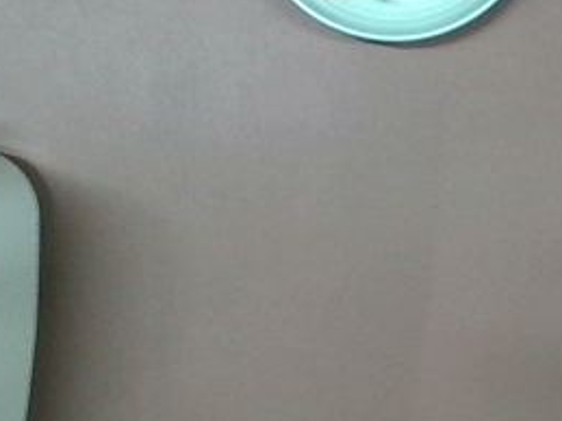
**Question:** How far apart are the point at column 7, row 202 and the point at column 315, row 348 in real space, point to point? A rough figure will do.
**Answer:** approx 9in

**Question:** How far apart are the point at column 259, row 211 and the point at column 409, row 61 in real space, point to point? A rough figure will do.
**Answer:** approx 6in

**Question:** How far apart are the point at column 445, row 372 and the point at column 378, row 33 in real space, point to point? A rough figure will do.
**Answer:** approx 9in

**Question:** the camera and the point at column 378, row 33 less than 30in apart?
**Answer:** Yep

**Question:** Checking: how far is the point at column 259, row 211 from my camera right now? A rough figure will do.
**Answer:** 24in.

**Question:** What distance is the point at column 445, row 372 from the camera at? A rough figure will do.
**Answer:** Close to 23in.

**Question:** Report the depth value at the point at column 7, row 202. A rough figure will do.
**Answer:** 23in, roughly.

